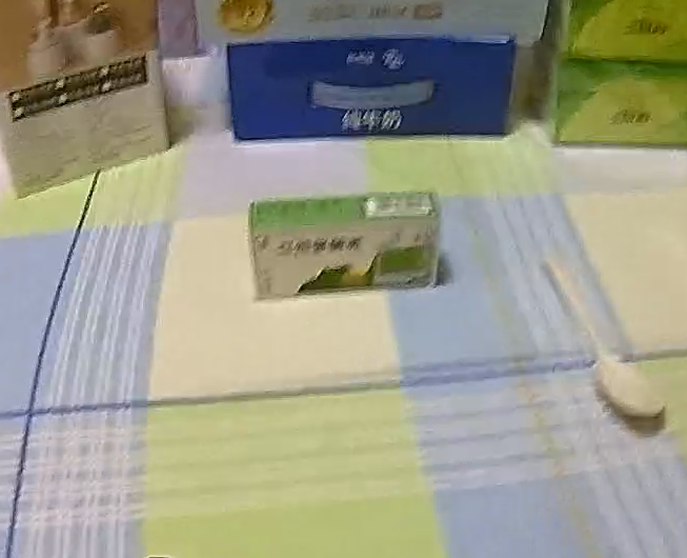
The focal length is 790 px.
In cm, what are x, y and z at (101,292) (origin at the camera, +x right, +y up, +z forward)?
(-15.7, -0.5, 49.6)

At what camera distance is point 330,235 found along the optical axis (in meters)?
0.462

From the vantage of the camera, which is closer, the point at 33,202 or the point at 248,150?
the point at 33,202

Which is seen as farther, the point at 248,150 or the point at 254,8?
the point at 248,150

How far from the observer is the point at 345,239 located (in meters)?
0.466

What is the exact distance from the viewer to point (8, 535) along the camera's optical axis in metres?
0.358

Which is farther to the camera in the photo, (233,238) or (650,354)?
(233,238)

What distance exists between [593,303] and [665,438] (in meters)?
0.113

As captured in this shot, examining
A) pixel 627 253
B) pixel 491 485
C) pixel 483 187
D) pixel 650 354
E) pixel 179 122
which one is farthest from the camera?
pixel 179 122

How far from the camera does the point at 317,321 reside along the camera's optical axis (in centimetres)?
47.4

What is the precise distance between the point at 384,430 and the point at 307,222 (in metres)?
0.129

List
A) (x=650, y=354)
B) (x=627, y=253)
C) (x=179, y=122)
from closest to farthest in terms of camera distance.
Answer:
1. (x=650, y=354)
2. (x=627, y=253)
3. (x=179, y=122)

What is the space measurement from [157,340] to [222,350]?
0.041 meters

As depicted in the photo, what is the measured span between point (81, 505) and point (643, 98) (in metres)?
0.518

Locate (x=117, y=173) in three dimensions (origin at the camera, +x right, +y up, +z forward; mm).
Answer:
(-178, 85, 601)

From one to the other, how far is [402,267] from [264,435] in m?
0.140

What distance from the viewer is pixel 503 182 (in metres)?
0.593

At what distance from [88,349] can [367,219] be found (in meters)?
0.183

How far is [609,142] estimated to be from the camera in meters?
0.638

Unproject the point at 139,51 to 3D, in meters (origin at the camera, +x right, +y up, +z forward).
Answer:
(-0.153, 0.170, 0.557)

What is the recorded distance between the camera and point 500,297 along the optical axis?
0.491 meters

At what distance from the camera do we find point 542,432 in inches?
16.05

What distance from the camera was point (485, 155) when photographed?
621 millimetres
